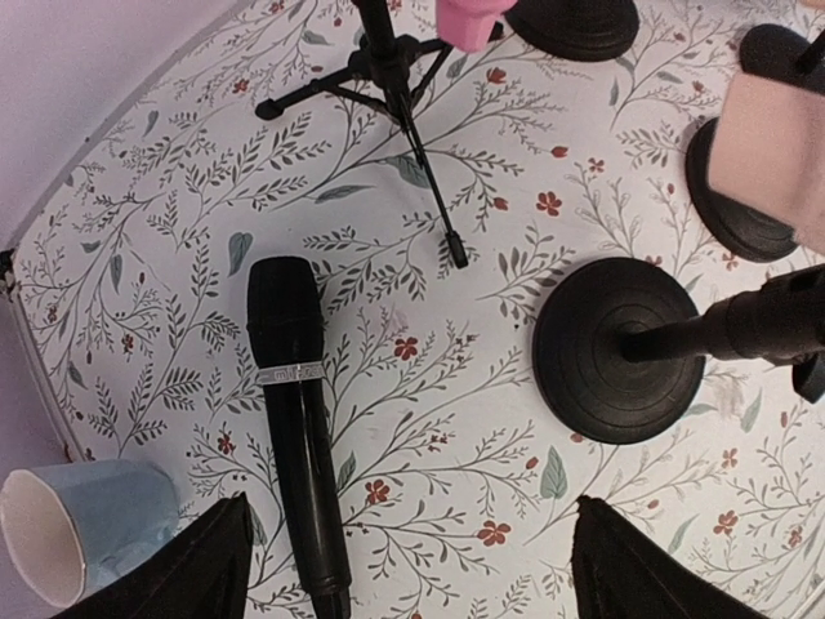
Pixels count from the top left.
If the light blue cup seen at (79, 522) slides left in the image, does the sideways gap between it and the black microphone seen at (297, 426) get smaller?
A. yes
B. no
Answer: B
If a horizontal line swept down the image from its top edge, which would it touch first, the light blue cup seen at (79, 522) or the black microphone seen at (297, 426)?
A. the black microphone
B. the light blue cup
Answer: A
Stitching this image onto the right end of a panorama, would the light blue cup seen at (79, 522) sit nearer the stitch line than the far edge?
A. yes
B. no
Answer: A
